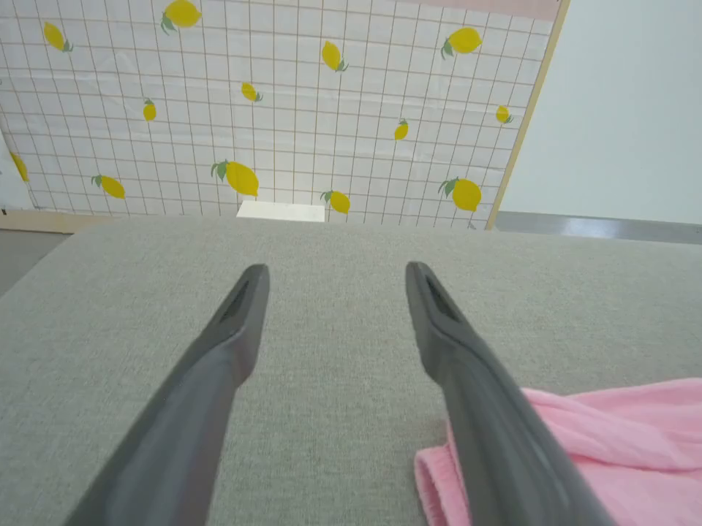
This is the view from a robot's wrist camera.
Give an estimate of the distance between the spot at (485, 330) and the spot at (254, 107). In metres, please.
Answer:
0.724m.
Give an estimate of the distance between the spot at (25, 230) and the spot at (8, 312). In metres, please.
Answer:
0.936m.
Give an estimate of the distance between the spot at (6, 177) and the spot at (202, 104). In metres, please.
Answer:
0.577m.
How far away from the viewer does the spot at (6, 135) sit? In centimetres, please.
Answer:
77.0cm.
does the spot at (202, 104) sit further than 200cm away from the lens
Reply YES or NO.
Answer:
NO.
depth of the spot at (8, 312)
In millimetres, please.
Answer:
269mm.
